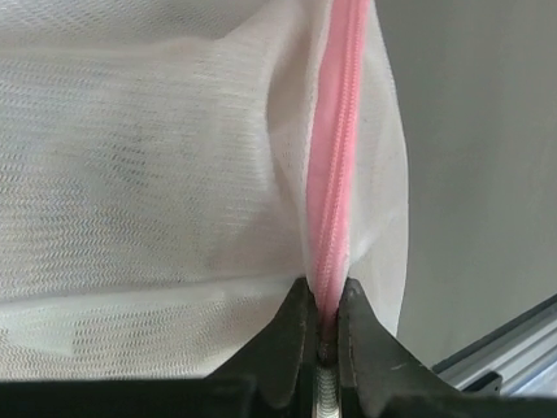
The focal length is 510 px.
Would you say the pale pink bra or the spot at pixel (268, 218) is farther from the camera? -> not in this picture
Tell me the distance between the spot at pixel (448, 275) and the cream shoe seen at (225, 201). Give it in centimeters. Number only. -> not visible
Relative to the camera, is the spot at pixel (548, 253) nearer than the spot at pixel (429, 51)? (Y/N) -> N
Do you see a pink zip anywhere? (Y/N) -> Y
